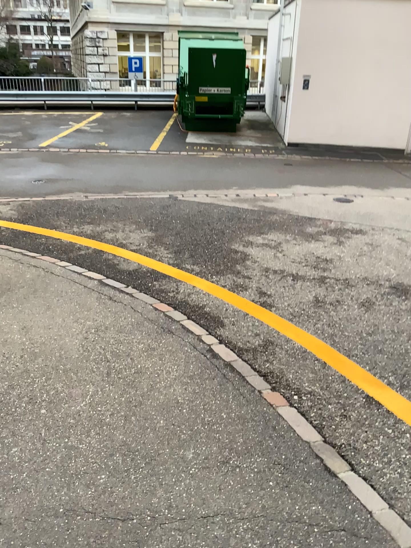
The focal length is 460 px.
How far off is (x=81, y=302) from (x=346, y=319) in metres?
2.01

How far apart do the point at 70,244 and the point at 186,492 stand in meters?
3.23

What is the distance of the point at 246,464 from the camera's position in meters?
2.06

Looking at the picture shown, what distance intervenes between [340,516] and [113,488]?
36.8 inches

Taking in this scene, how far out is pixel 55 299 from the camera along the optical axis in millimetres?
3496

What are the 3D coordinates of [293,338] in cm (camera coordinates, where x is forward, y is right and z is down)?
(314, 61, 48)

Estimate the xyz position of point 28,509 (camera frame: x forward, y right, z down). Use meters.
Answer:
(1.82, -0.71, 0.96)

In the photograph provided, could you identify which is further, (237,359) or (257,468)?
(237,359)

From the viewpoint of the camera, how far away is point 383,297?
12.3 feet

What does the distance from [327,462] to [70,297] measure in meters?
2.26

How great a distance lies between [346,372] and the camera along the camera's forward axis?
2771 millimetres

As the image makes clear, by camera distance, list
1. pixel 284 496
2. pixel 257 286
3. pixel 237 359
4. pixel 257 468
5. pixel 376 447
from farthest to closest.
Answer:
1. pixel 257 286
2. pixel 237 359
3. pixel 376 447
4. pixel 257 468
5. pixel 284 496

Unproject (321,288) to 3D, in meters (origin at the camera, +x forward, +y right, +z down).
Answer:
(3.89, 0.99, 0.18)

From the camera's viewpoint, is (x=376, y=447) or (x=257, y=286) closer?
(x=376, y=447)

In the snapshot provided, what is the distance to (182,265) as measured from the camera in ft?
14.1

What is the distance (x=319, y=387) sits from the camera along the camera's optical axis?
2.64 m

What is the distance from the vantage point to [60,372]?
265cm

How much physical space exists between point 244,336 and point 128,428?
115cm

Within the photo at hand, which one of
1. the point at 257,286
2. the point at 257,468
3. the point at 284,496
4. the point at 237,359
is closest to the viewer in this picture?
the point at 284,496

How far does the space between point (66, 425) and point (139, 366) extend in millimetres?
600

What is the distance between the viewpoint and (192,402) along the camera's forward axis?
2.45 m

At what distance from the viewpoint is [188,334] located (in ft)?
10.2

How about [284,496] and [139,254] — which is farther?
[139,254]
